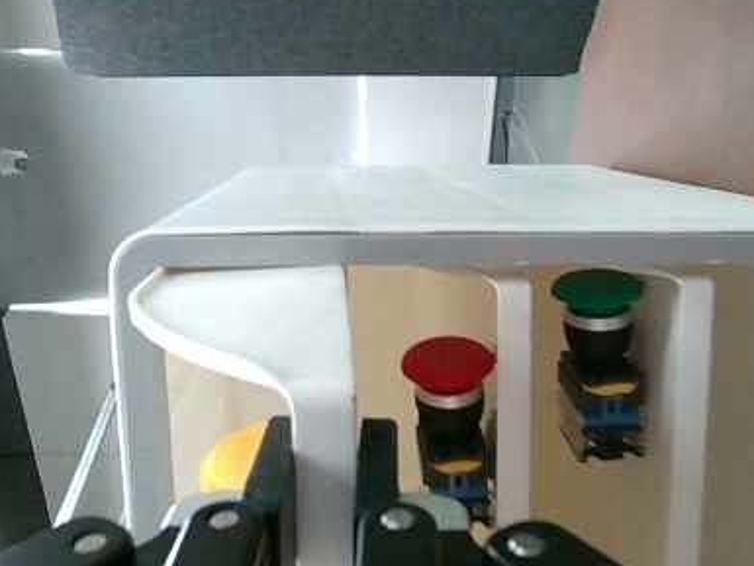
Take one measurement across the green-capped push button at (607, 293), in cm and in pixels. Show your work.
Real size: about 3.7 cm
Edge pixels: (551, 293), (641, 293)
Size in the image = 641 - 551 = 90 px
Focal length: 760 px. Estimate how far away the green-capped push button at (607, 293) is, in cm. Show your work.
Distance = focal length * real size / size in the image = 760 * 3.7 / 90 = 31.2 cm
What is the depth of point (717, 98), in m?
0.439
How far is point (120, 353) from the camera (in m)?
0.253
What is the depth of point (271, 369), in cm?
16.1
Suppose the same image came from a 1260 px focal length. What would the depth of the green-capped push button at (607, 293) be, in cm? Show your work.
Distance = focal length * real size / size in the image = 1260 * 3.7 / 90 = 51.8 cm
